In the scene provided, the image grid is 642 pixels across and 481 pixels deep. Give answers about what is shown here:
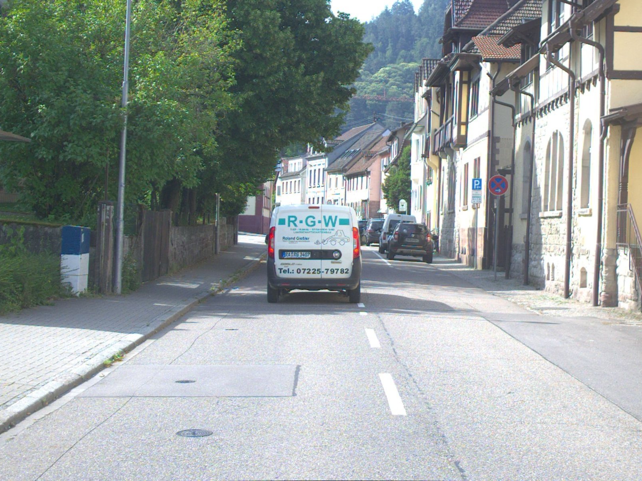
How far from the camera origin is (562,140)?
113 ft

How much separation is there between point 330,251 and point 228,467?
1619 cm

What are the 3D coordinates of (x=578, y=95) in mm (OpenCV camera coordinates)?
(5981, -3345, 31843)

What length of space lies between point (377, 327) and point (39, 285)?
4963 millimetres

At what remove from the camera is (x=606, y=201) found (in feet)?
92.4

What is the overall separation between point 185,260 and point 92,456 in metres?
26.1

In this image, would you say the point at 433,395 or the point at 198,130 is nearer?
the point at 433,395

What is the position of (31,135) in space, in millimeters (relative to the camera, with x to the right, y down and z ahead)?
(-4822, -1747, 22954)

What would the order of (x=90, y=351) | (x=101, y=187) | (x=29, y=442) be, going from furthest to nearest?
(x=101, y=187)
(x=90, y=351)
(x=29, y=442)

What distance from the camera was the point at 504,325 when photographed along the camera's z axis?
21.3 metres

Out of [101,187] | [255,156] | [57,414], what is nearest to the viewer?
[57,414]

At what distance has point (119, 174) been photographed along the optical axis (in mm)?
25961

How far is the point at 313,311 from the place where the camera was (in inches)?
908

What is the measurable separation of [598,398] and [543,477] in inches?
171

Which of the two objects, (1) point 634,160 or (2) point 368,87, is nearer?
(1) point 634,160

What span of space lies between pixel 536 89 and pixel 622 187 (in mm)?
12921

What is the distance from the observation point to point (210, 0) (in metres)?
35.6

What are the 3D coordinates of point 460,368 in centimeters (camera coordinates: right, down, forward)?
(149, 137, 1470)

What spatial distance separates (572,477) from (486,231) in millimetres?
43340

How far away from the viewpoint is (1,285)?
62.1 feet

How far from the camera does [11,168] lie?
90.1 feet

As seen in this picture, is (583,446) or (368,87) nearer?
(583,446)

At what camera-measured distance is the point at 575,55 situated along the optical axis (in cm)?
3329
